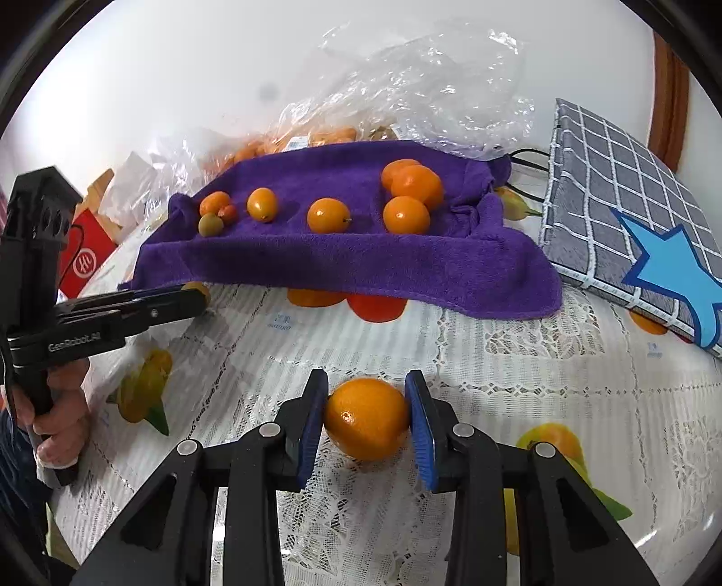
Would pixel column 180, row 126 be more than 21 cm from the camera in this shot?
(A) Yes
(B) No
(A) Yes
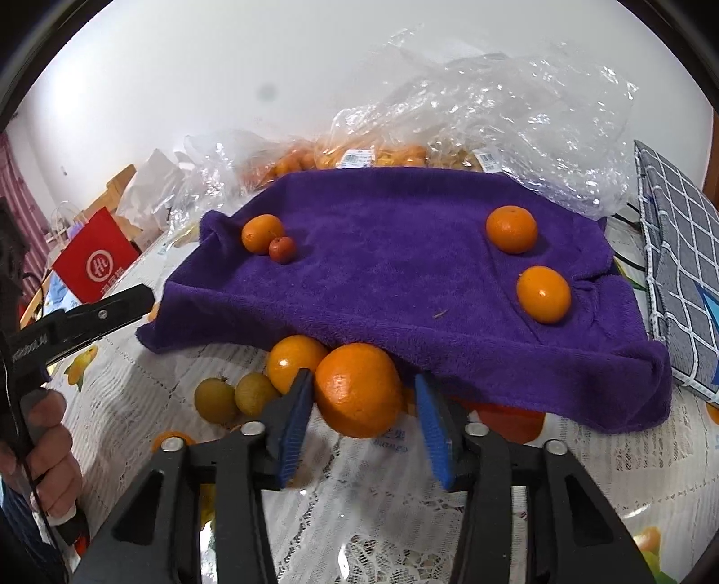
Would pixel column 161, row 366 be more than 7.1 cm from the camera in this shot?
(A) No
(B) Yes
(B) Yes
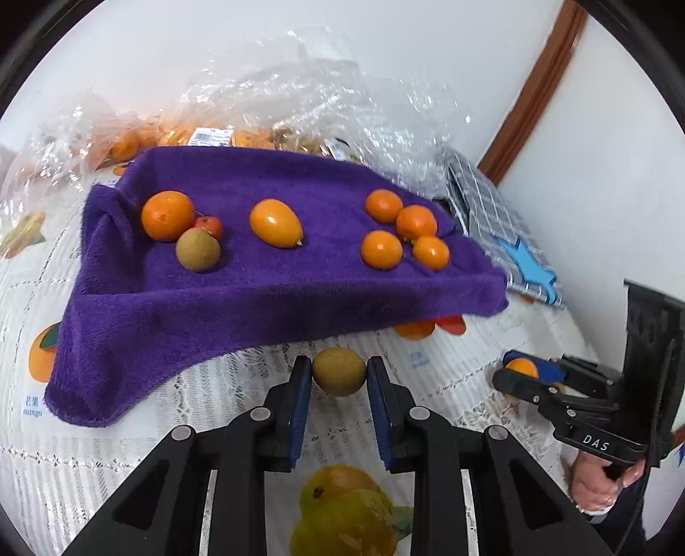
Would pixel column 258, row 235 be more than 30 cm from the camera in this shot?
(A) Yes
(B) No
(B) No
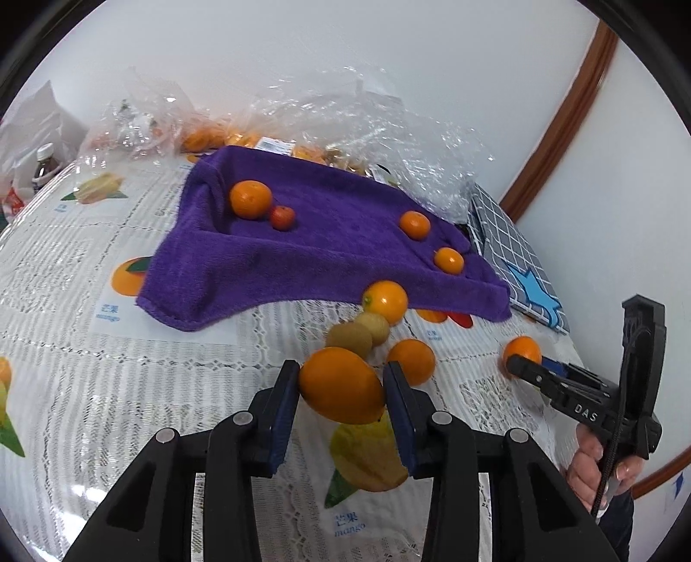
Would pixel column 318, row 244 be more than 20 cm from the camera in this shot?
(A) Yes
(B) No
(A) Yes
